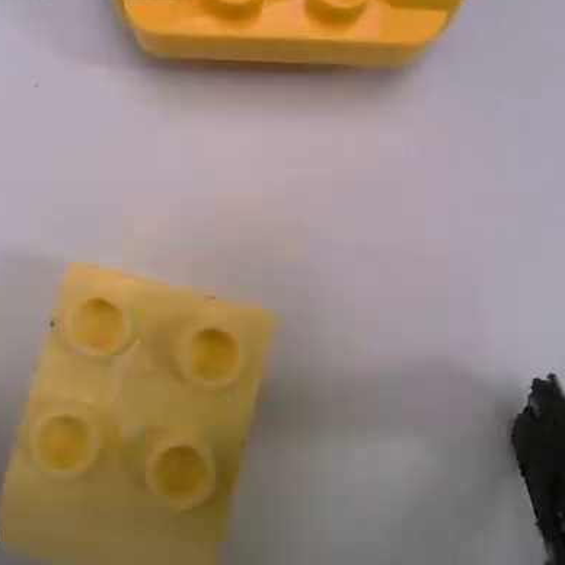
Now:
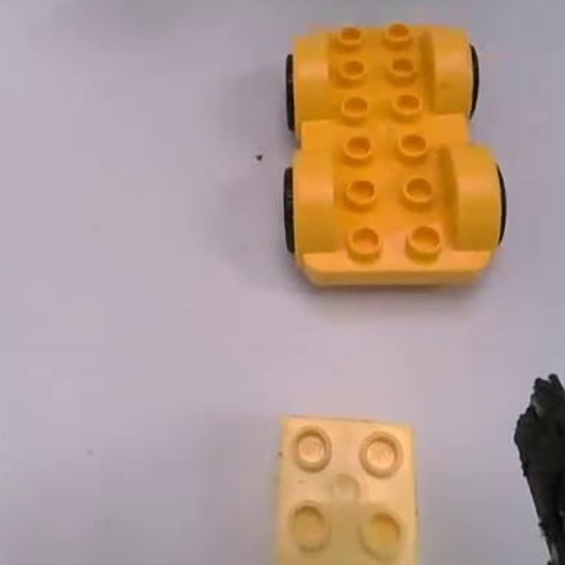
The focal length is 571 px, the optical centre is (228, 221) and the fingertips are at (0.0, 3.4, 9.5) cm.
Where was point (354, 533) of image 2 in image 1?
[136, 464]
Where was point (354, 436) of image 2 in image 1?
[169, 320]
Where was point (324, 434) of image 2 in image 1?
[121, 311]
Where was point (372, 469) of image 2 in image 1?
[185, 374]
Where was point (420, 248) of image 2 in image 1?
out of view
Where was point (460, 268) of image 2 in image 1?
[393, 40]
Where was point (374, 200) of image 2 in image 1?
out of view
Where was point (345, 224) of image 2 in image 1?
out of view
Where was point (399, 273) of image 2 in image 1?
[289, 42]
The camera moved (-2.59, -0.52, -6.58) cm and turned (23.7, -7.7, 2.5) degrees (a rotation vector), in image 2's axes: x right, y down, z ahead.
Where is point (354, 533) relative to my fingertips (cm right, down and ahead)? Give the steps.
Match in image 1: (136, 464)
Lens distortion: small
With the camera's turn undone = (136, 464) rotated by (-23.7, 7.7, -2.5) degrees = (217, 825)
Disparity in y = 825 − 533 = 292 px
Pixels from centre = 825 − 221 = 604 px
Depth = (focal length × move down − pixels from centre × move ahead) ÷ disparity = (571 × (-0.52) − 604 × (-6.58)) ÷ 292 = (-296.92 − (-3974.32)) ÷ 292 = 3677.4 ÷ 292 = 12.6 cm
Right of the camera = (x − centre x) × depth ÷ focal length = (354 − 228) × 12.6 ÷ 571 = 2.8 cm
Down from the camera = (y − centre y) × depth ÷ focal length = (533 − 221) × 12.6 ÷ 571 = 6.9 cm
From the fingertips = (right, down, depth) − fingertips = (2.8, 6.9, 12.6) − (0.0, 3.4, 9.5) = (2.8, 3.5, 3.1) cm
If I closed now, would that point be between the fingertips? no
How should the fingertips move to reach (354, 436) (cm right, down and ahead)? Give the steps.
Match in image 1: (169, 320)
Lens distortion: small
With the camera's turn undone = (169, 320) rotated by (-23.7, 7.7, -2.5) degrees = (254, 600)
Disparity in y = 600 − 436 = 164 px
Pixels from centre = 600 − 221 = 379 px
Depth = (focal length × move down − pixels from centre × move ahead) ÷ disparity = (571 × (-0.52) − 379 × (-6.58)) ÷ 164 = (-296.92 − (-2493.82)) ÷ 164 = 2196.9 ÷ 164 = 13.4 cm
Right of the camera = (x − centre x) × depth ÷ focal length = (354 − 228) × 13.4 ÷ 571 = 3.0 cm
Down from the camera = (y − centre y) × depth ÷ focal length = (436 − 221) × 13.4 ÷ 571 = 5.0 cm
From the fingertips = (right, down, depth) − fingertips = (3.0, 5.0, 13.4) − (0.0, 3.4, 9.5) = (3.0, 1.6, 3.9) cm
If I closed now, would that point be between the fingertips? no
